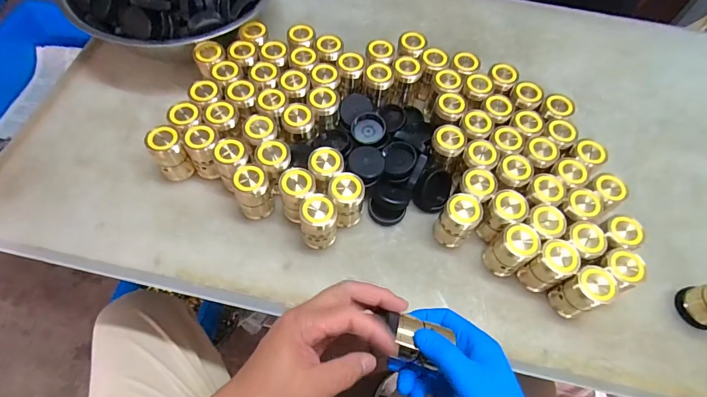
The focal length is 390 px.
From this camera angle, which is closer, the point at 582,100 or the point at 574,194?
the point at 574,194

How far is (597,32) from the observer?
24.54 inches

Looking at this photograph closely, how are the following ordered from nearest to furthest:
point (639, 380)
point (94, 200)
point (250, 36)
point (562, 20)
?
point (639, 380)
point (94, 200)
point (250, 36)
point (562, 20)

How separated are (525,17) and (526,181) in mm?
355

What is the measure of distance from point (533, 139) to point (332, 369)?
1.096 feet

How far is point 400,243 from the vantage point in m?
0.452

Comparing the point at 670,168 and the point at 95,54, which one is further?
the point at 95,54

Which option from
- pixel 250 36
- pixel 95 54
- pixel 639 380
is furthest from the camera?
pixel 95 54

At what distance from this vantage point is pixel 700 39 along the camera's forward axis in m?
0.630

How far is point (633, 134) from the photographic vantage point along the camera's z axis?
0.536 meters

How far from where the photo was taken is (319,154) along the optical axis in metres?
0.425

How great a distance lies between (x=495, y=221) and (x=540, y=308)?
108 mm

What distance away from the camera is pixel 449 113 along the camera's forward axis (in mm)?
476

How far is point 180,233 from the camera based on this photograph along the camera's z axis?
1.449 feet

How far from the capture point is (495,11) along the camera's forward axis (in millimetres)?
636

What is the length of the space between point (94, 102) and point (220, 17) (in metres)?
0.211

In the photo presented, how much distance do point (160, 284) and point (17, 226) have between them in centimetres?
18.8

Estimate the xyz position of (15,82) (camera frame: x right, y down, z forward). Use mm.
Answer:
(-752, -258, 865)

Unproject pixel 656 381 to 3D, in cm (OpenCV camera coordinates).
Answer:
(30.3, 18.3, 38.8)

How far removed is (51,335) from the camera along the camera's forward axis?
108.9 centimetres

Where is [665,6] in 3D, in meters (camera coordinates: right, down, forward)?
(1.097, -0.675, 1.368)

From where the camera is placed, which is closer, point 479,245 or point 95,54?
point 479,245

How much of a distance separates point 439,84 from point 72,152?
1.528 ft
